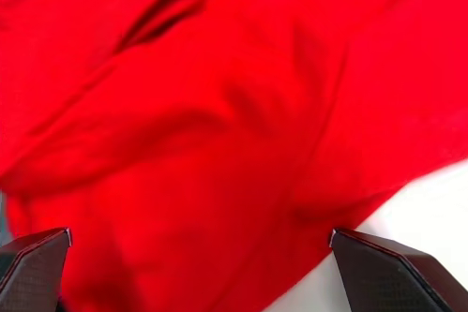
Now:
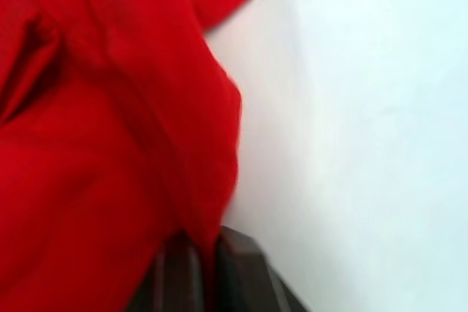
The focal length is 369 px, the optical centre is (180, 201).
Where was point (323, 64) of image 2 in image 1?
out of view
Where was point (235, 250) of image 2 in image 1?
on the gripper
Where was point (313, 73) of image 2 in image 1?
out of view
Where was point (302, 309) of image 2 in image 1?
on the gripper
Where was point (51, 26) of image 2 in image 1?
out of view
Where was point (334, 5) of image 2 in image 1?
out of view
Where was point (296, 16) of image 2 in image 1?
out of view
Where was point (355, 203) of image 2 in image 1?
out of view
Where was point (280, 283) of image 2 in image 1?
on the gripper
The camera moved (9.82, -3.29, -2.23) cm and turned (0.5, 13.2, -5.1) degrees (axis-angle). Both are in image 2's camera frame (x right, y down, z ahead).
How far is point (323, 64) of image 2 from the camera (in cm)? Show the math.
In image 1: out of view, so can't triangulate
Depth by eye ≈ 10.3 cm
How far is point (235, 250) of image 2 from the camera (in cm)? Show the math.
In image 1: it moves with the camera, so can't triangulate
Depth by eye ≈ 7.7 cm
